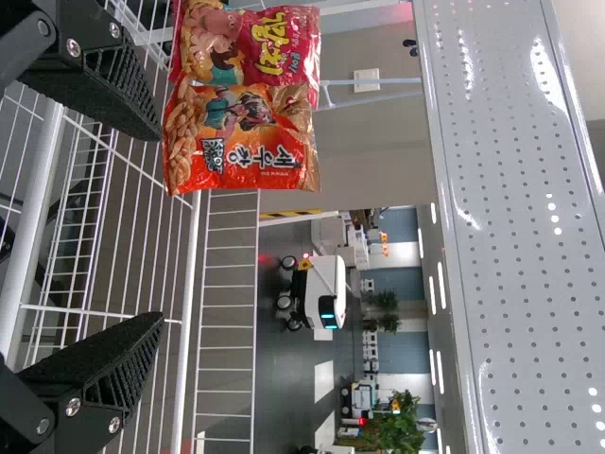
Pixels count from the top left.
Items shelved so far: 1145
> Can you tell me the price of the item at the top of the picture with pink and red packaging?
No, I can't tell its price.
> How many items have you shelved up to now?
I have shelved 1145 items so far.
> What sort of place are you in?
You are by a white wire rack in an indoor space with a dark floor, plants and wheeled machines.
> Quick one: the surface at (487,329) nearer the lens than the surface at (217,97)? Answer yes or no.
yes
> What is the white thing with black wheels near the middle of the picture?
A wheeled robot
